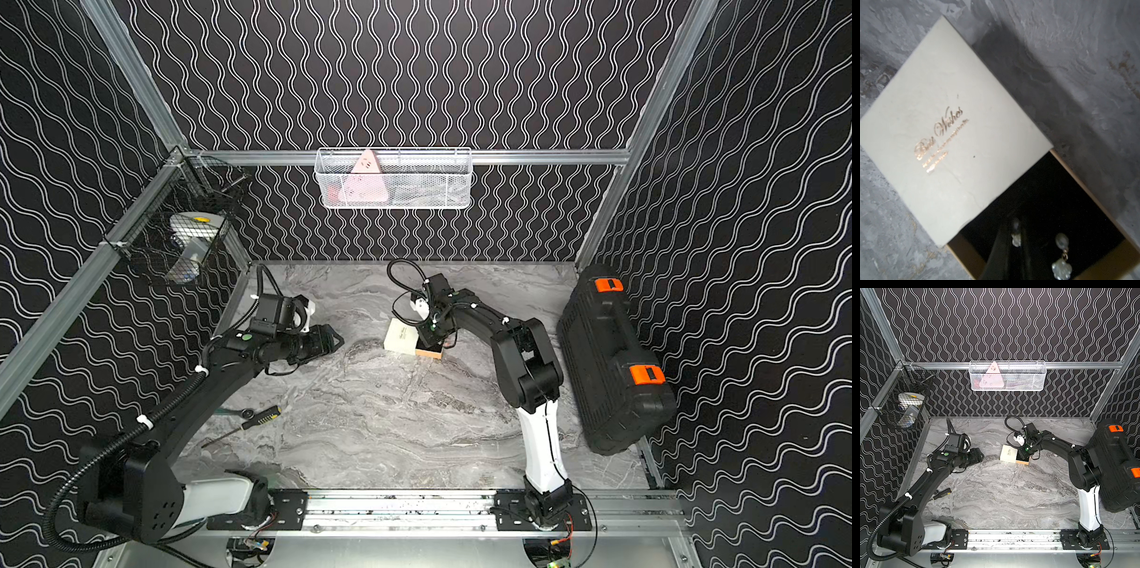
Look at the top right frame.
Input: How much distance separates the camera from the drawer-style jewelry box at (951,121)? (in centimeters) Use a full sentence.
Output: From the lens, the drawer-style jewelry box at (951,121) is about 9.8 cm away.
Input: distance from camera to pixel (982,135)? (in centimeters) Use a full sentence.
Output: Relative to the camera, pixel (982,135) sits at a depth of 9.3 cm.
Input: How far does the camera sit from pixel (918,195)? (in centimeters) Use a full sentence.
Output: The range from the camera to pixel (918,195) is 10.5 cm.
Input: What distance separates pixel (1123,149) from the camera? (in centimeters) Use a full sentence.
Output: The range from the camera to pixel (1123,149) is 10.2 cm.
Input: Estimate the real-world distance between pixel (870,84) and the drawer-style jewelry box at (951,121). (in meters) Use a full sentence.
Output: The straight-line distance between pixel (870,84) and the drawer-style jewelry box at (951,121) is 0.101 m.
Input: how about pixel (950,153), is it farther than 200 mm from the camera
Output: No.
